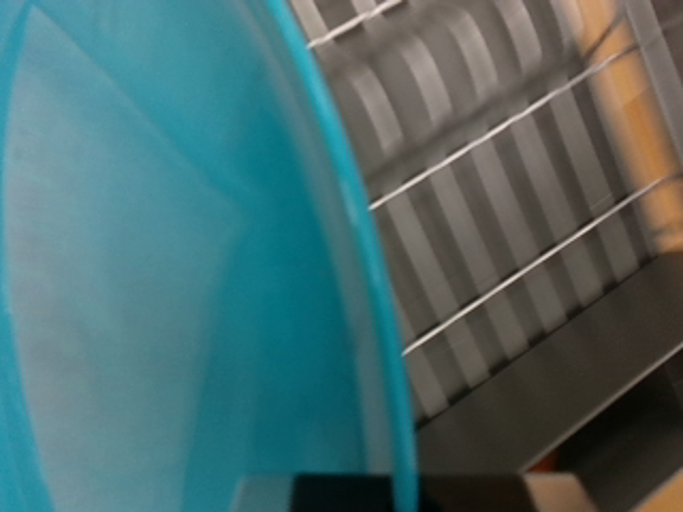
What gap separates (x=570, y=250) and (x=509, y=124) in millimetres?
92

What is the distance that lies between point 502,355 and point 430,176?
0.398ft

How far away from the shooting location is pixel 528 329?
0.415m

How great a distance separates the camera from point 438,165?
0.392 metres

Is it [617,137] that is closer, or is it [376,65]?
[376,65]

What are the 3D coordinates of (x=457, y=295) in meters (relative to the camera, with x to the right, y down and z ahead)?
(0.065, 0.025, 0.403)

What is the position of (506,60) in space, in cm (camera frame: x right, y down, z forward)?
(8.7, -11.0, 37.1)

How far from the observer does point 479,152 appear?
400mm

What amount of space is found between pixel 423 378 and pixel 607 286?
139mm

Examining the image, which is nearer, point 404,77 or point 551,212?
point 404,77

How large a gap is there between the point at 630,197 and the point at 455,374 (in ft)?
0.544

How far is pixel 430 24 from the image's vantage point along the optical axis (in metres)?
0.364

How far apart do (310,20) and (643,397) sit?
282 mm

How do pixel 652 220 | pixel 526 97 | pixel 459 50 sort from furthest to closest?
pixel 652 220, pixel 526 97, pixel 459 50

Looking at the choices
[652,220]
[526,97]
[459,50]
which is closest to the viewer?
[459,50]

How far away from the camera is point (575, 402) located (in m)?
0.328

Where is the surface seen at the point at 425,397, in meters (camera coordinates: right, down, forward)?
(0.044, 0.087, 0.396)

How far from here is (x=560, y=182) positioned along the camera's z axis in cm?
41.9

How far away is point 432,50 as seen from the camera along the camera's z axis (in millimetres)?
364

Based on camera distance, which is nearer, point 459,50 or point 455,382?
point 459,50

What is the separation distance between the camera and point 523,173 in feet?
1.349

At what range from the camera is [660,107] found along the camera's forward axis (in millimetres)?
402

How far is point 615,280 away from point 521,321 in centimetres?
7.3
